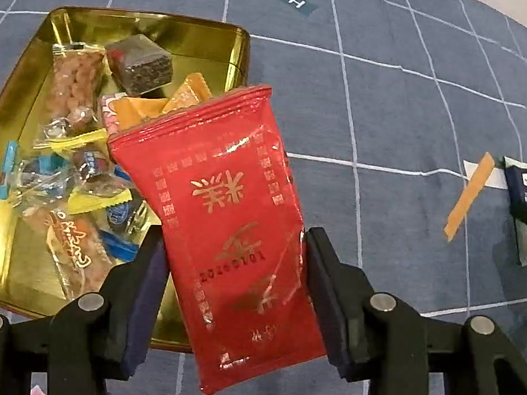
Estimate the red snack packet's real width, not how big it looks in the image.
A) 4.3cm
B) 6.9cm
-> A
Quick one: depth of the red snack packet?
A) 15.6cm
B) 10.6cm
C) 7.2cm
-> B
